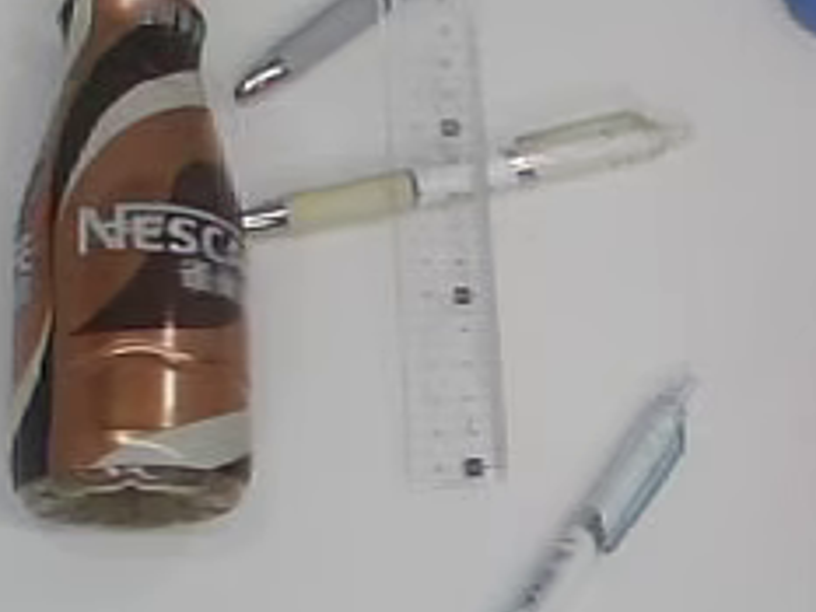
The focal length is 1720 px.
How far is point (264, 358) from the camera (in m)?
0.474
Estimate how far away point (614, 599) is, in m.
0.485
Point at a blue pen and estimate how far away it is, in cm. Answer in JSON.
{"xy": [653, 449], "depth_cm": 49.4}
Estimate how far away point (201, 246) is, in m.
0.421
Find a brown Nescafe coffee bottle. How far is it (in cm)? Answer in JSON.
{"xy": [131, 435], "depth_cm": 40.0}
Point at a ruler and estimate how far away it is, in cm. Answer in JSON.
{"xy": [450, 309], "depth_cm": 49.2}
